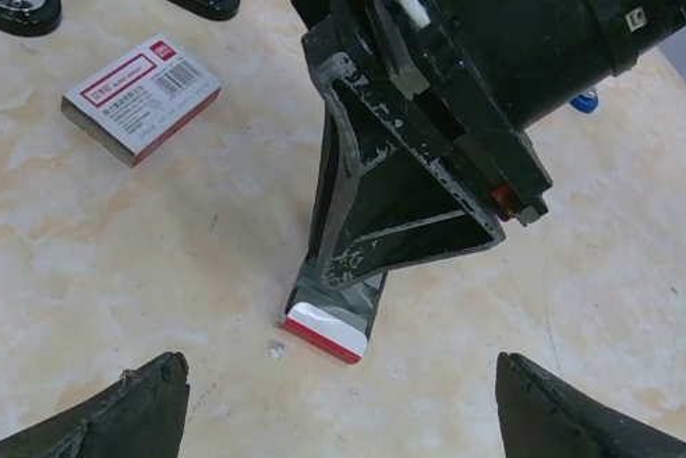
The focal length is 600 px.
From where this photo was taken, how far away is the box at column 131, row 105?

26.7 centimeters

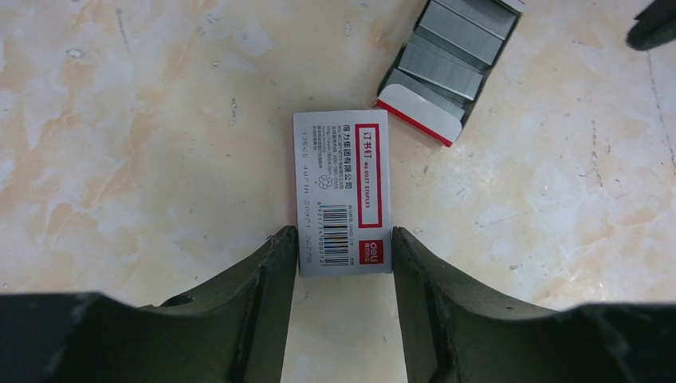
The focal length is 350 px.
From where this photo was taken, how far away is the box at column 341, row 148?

14.1 centimeters

